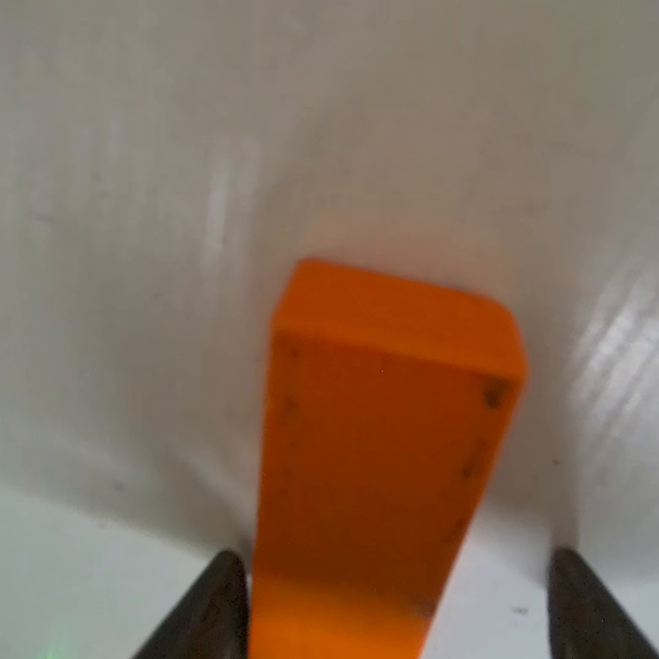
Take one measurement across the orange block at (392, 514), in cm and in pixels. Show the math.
Real span ≈ 2.8 cm
Edges: (261, 487), (466, 530)
Span in pixels = √((466 - 261)² + (530 - 487)²) = 209 px
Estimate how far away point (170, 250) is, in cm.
6.6
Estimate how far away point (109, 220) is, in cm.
6.5
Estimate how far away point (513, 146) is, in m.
0.058
